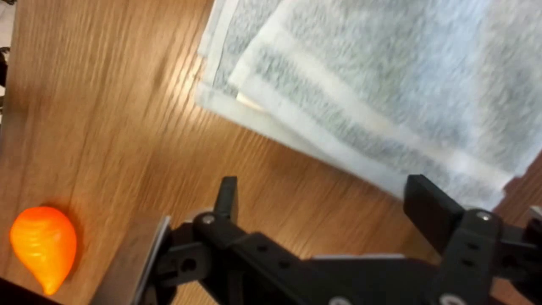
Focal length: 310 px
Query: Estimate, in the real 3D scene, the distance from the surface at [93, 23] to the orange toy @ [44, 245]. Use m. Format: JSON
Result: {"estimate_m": 0.152}
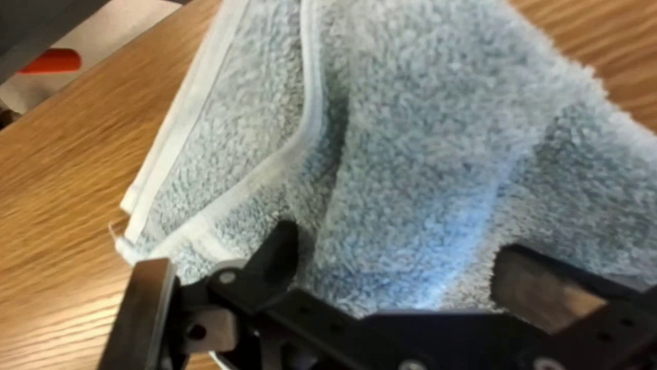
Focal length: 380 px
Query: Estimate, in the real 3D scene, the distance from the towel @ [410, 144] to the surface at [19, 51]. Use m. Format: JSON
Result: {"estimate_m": 0.179}
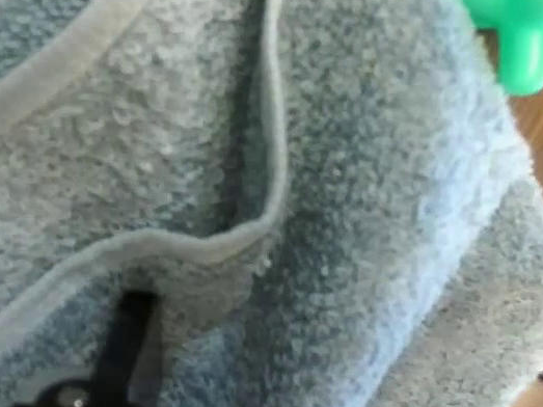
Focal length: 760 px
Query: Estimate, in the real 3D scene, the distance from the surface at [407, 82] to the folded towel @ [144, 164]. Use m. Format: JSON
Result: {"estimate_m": 0.049}
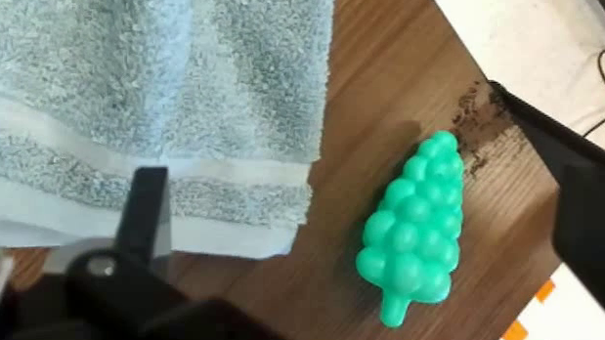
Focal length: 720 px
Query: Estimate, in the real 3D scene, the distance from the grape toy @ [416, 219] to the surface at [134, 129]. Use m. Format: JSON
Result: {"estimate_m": 0.116}
